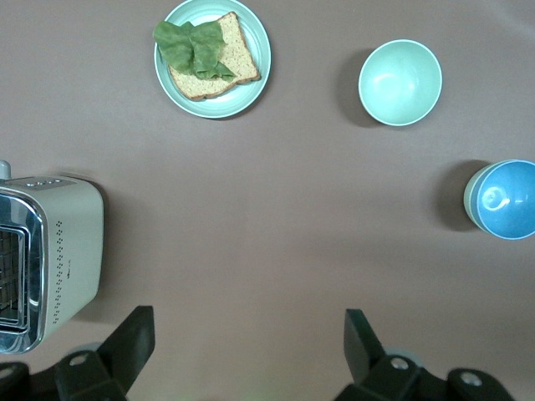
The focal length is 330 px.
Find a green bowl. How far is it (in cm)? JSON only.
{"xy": [399, 79], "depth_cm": 56.2}
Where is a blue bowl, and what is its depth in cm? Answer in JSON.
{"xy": [500, 191], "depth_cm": 58.3}
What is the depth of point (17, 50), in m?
0.575
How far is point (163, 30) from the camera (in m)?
0.526
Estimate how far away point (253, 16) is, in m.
0.539
